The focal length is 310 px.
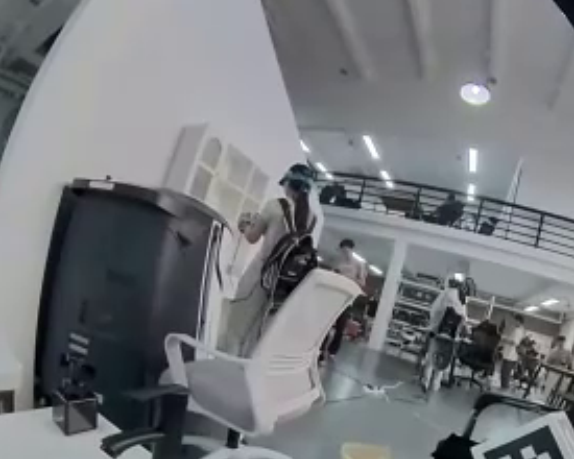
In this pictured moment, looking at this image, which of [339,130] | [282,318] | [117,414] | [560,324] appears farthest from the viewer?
[339,130]

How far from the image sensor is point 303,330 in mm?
1016

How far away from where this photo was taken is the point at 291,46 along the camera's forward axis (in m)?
6.514

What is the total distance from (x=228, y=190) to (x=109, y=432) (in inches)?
101.07

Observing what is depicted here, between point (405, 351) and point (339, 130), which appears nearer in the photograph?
point (405, 351)

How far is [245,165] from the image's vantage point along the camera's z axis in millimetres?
3119

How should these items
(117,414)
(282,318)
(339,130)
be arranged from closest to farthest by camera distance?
(282,318) → (117,414) → (339,130)

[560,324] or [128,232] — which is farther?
[560,324]

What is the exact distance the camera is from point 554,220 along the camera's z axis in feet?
15.750

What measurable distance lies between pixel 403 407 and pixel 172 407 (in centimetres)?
261.4

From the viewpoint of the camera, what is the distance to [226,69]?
2984 millimetres

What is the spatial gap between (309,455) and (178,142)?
2474mm

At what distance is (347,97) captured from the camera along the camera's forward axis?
709.9 centimetres

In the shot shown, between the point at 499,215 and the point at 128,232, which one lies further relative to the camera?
the point at 499,215

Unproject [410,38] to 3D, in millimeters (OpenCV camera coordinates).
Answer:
(1950, -3592, 5406)

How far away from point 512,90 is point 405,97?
7.008 feet

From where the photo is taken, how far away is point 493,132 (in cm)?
568.2

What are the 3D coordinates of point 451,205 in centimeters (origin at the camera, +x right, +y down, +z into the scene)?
(314.9, -61.8, 577.4)

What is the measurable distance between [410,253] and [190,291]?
5.428 meters

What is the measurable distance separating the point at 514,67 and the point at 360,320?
558.6cm

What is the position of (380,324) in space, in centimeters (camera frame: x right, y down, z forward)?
(164.4, 167.2, 532.2)

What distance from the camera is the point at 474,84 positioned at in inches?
180.30

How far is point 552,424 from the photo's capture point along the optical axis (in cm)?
12.4
